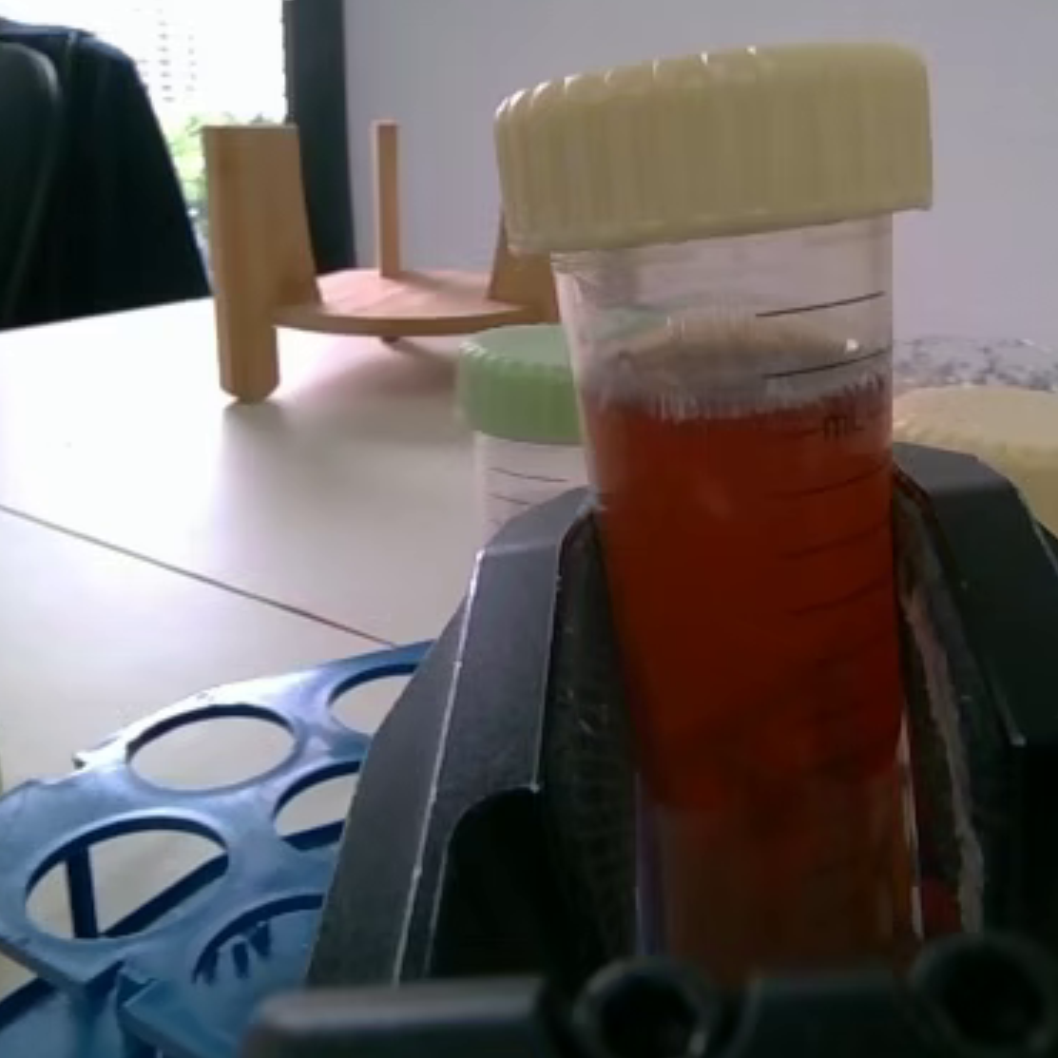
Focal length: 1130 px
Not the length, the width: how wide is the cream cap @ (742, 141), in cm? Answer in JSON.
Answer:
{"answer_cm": 1.1}
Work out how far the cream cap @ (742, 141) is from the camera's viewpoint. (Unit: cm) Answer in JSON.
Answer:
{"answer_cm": 7.2}
